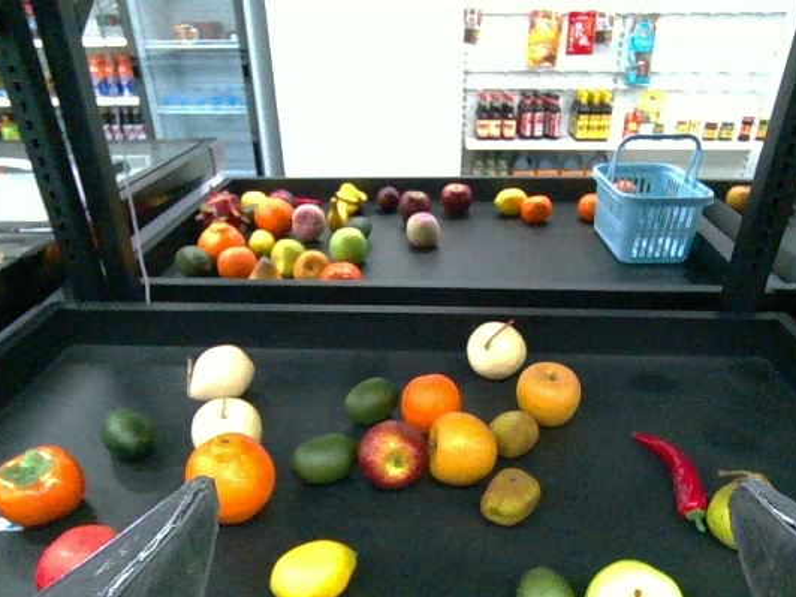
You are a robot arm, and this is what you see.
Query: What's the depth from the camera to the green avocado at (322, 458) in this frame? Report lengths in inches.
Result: 27.2 inches
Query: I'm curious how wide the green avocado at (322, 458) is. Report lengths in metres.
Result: 0.073 metres
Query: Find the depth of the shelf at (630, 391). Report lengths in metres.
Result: 0.877 metres
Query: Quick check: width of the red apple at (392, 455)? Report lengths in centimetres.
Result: 7.9 centimetres
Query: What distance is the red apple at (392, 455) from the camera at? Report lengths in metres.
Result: 0.671 metres
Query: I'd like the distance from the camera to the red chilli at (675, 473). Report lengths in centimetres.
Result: 69.6 centimetres
